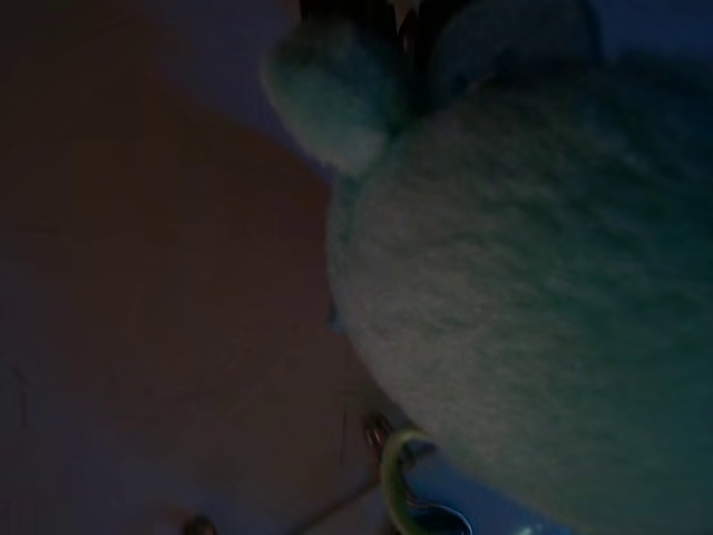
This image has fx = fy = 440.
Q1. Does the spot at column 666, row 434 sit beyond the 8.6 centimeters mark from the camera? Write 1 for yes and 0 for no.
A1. 0

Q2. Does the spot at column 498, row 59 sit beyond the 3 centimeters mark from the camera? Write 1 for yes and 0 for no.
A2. 1

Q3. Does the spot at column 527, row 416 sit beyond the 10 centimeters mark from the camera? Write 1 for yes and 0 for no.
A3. 0

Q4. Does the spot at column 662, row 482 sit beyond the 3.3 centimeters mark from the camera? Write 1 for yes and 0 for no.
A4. 1

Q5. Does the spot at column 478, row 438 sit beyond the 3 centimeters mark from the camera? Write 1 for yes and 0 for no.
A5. 1

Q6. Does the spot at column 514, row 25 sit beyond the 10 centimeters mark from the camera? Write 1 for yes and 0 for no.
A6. 0

